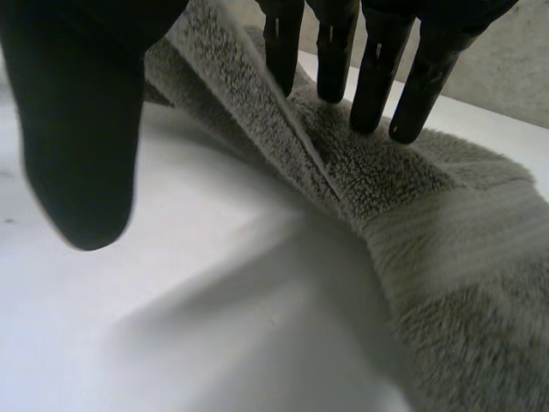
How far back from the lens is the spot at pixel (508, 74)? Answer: approximately 55.9 cm
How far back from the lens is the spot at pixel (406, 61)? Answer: approximately 65.2 cm
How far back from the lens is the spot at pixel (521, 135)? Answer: approximately 51.9 cm
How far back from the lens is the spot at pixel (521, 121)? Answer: approximately 56.3 cm
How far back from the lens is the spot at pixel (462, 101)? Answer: approximately 61.3 cm
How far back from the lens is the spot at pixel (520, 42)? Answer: approximately 53.5 cm
